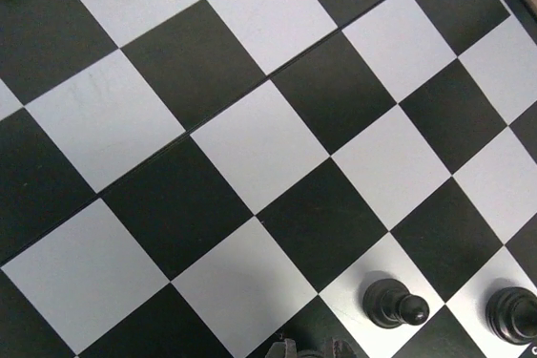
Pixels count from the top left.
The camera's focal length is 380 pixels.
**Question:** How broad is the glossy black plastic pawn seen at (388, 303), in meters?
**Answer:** about 0.014 meters

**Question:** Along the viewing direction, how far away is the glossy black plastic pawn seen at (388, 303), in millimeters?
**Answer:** about 112 millimeters

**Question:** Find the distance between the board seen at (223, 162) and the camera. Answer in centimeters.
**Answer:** about 11.5 centimeters

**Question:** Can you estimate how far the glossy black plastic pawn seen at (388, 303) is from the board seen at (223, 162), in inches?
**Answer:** about 2.6 inches

